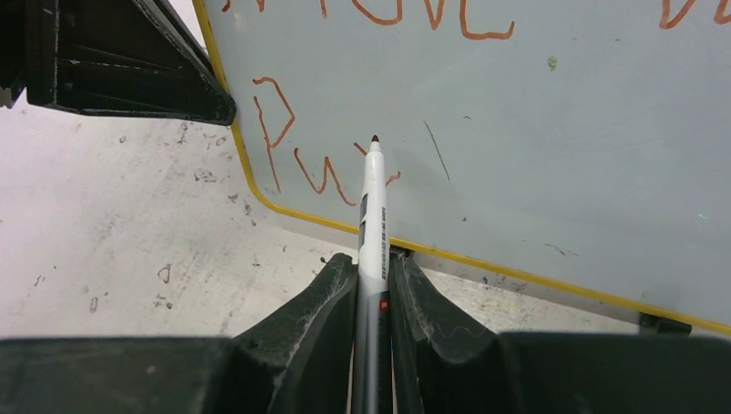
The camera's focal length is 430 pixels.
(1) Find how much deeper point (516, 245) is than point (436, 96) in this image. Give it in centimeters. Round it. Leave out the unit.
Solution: 4
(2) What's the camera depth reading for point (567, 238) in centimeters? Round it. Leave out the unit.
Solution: 20
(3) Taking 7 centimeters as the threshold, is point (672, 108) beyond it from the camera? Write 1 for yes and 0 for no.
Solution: 1
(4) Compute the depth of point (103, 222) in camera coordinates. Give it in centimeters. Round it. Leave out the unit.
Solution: 35
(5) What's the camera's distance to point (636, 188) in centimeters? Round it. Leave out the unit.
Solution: 17
